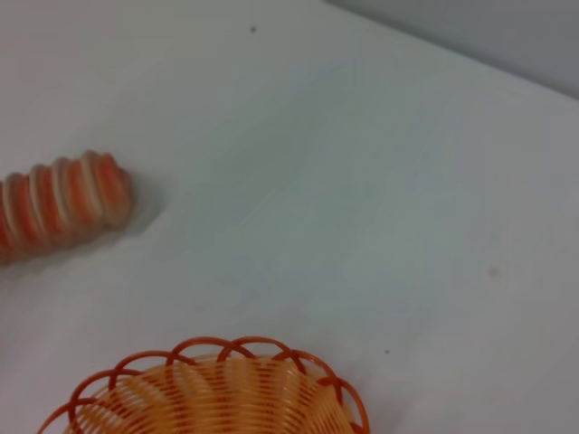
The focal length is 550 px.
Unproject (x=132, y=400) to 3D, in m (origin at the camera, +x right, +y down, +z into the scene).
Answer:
(-0.090, 0.101, 0.306)

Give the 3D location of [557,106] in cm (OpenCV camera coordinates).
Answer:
(18.0, -7.7, 38.0)

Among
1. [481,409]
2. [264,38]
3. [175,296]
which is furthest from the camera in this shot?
[264,38]

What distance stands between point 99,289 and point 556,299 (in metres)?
0.286

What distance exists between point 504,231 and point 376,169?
0.093m

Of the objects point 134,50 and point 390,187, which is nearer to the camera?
point 390,187

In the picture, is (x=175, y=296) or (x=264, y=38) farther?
(x=264, y=38)

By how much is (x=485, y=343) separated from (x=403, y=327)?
0.045 metres

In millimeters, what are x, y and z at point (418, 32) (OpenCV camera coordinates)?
(97, -147, 436)

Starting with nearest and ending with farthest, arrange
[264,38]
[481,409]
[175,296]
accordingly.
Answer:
[481,409] < [175,296] < [264,38]

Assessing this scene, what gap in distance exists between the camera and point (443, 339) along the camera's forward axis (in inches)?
12.35

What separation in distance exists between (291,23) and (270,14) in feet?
0.084

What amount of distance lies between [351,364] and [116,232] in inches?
7.56

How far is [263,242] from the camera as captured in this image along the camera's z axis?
0.367m

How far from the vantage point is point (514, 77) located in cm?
39.8

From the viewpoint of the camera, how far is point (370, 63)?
17.07 inches

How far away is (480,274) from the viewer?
1.080 ft

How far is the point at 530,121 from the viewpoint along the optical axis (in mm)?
378

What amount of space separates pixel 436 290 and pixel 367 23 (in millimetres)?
244

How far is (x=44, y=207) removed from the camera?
366 millimetres

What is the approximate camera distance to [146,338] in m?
0.347

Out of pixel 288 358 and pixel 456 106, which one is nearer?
pixel 288 358

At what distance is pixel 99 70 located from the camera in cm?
48.5
